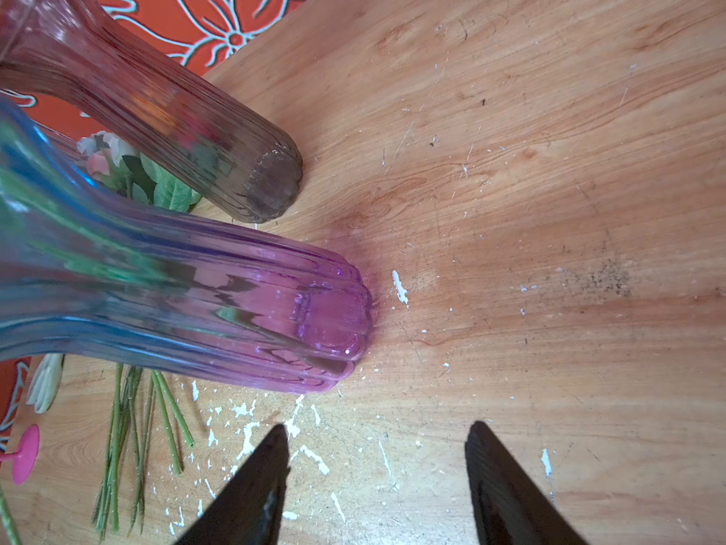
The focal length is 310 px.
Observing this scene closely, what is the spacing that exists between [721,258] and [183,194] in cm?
51.3

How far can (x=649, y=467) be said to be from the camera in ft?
0.495

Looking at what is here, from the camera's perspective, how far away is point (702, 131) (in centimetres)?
16.9

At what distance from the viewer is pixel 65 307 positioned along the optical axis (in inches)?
4.08

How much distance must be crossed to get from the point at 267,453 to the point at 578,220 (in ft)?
0.703

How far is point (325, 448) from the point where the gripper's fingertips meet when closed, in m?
0.175

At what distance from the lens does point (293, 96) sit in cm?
38.7

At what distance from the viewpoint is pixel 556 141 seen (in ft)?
0.691

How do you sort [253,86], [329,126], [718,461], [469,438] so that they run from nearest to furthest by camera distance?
[469,438]
[718,461]
[329,126]
[253,86]

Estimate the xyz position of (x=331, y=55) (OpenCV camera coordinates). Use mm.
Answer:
(-38, -249, 368)

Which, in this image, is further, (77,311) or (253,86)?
(253,86)

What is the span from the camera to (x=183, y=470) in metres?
0.322

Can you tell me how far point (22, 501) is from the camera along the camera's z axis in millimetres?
472

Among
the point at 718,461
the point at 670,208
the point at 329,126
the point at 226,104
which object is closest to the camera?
the point at 718,461

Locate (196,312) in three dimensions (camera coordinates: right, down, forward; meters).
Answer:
(-0.074, 0.016, 0.142)

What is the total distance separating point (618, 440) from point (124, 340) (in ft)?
0.793

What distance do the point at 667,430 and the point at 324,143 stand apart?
0.342 m

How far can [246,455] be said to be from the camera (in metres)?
0.286

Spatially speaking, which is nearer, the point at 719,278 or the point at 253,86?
the point at 719,278

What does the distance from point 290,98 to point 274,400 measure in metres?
0.333

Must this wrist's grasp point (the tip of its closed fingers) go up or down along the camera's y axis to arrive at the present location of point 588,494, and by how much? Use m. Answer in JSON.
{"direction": "down", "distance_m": 0.064}

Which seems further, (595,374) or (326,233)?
(326,233)

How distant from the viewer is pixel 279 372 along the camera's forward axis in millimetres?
187

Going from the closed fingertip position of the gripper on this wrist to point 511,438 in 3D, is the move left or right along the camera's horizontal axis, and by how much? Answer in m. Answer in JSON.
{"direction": "right", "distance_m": 0.087}

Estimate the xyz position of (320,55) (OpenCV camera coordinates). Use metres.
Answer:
(-0.053, -0.256, 0.379)

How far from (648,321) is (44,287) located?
26.4 centimetres

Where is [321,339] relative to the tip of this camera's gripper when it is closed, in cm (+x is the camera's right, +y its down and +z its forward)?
(-3.1, -0.8, 10.2)
